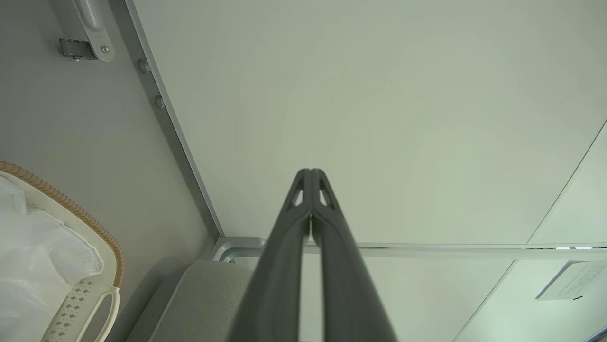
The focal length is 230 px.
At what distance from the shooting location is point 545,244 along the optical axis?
712 millimetres

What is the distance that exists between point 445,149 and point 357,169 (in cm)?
22.7

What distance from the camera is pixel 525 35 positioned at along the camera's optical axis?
1.396 feet

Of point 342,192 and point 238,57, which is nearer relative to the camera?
point 238,57

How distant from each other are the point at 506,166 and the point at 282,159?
1.945 feet

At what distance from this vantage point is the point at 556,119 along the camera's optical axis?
19.75 inches

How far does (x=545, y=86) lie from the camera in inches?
18.41

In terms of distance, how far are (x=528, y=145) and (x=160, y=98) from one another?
3.232 feet

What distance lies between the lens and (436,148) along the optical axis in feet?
1.924

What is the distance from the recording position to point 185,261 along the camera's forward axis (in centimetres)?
77.1

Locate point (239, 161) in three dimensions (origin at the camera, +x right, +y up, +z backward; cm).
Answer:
(-19.2, 0.7, -68.6)

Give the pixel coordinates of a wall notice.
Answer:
(571,280)

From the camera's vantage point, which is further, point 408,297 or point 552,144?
point 408,297

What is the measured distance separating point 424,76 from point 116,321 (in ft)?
2.916

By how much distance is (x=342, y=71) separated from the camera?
20.46 inches

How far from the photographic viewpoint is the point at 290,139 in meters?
0.632

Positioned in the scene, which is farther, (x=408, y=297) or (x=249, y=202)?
(x=408, y=297)

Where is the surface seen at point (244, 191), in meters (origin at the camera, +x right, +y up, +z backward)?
(-0.192, -0.090, -0.751)
